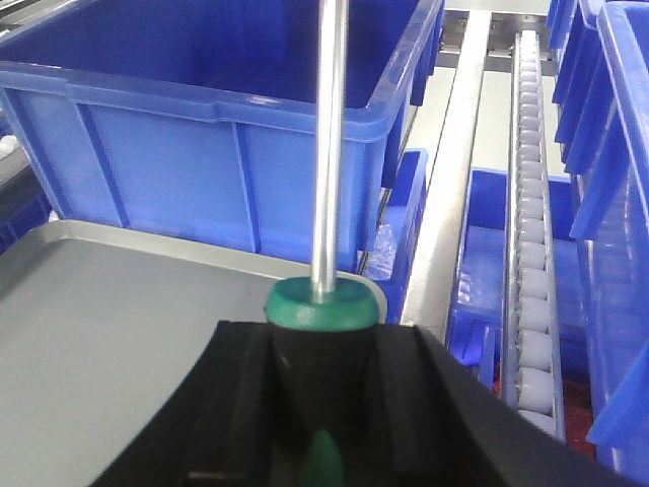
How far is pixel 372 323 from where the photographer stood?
10.2 centimetres

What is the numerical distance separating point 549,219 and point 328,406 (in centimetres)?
49.1

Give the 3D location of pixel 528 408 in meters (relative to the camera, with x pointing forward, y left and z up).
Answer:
(0.360, -0.146, -0.129)

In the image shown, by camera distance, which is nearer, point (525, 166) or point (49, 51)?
point (49, 51)

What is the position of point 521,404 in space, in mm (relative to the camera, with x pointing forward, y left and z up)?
(362, -142, -127)

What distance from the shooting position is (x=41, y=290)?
0.44m

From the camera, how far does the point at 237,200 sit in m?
0.42

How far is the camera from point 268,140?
1.214 ft

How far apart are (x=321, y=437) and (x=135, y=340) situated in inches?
13.28

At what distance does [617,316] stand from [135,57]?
55.3cm

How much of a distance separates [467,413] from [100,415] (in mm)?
338

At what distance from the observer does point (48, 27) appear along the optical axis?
466mm

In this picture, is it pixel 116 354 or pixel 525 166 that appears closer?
pixel 116 354

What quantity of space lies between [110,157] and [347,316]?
1.289ft

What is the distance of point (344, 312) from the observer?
0.319 ft

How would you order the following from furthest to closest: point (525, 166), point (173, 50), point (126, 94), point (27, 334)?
point (173, 50)
point (525, 166)
point (27, 334)
point (126, 94)

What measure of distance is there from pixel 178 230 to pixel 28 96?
162 mm

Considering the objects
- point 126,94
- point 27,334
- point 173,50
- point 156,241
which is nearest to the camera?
point 126,94

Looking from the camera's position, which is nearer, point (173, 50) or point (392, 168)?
point (392, 168)

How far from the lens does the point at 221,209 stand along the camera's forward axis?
0.43m

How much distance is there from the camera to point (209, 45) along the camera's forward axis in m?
0.75

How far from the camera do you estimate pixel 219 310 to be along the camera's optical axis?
0.41 meters

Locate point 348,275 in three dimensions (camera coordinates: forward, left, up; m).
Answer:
(0.424, -0.021, -0.041)
